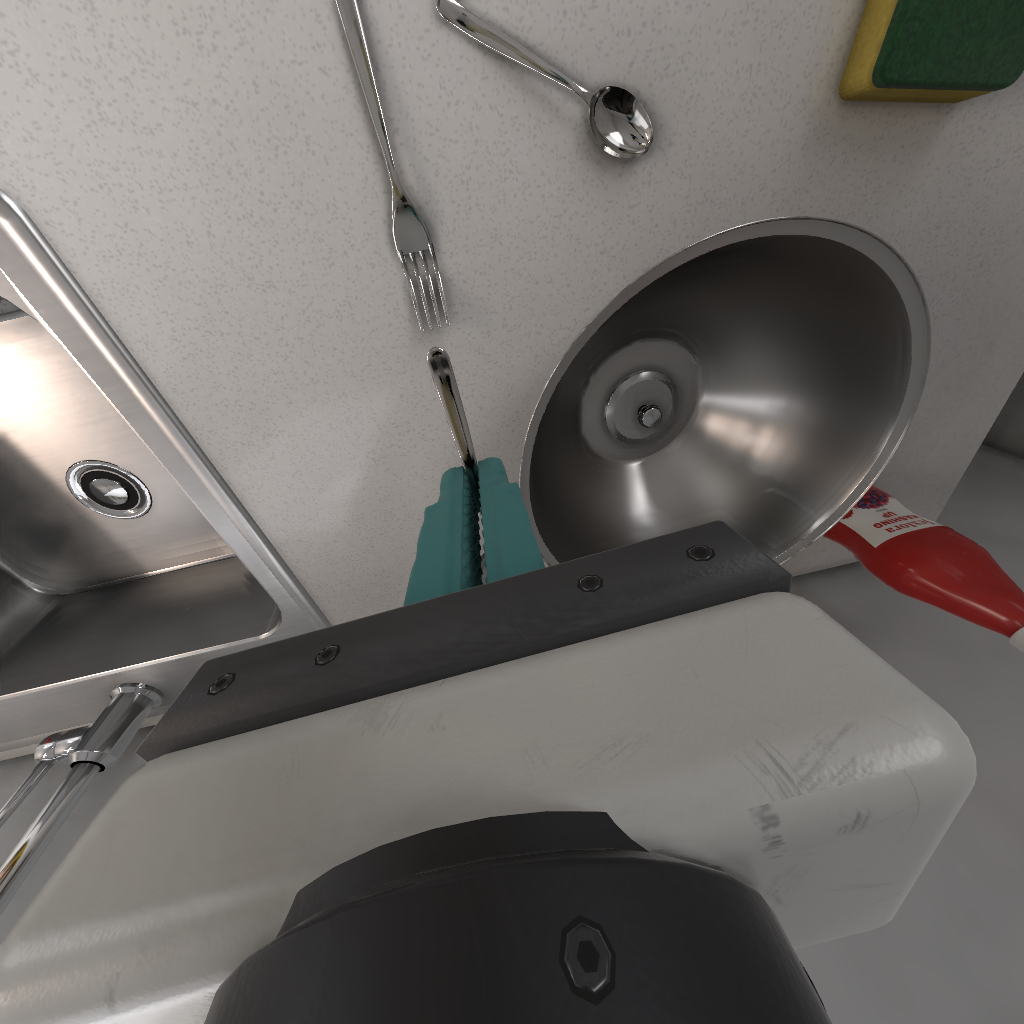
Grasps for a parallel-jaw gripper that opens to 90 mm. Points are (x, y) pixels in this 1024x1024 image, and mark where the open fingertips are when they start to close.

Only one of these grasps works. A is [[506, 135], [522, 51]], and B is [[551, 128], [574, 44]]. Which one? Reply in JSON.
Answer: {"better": "B", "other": "off_balance"}

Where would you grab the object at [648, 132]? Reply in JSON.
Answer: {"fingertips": [[555, 121], [579, 61]]}

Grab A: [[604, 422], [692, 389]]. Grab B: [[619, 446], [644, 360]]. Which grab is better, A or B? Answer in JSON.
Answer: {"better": "B", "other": "blocked"}

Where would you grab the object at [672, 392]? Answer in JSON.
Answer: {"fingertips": [[607, 447], [676, 366]]}

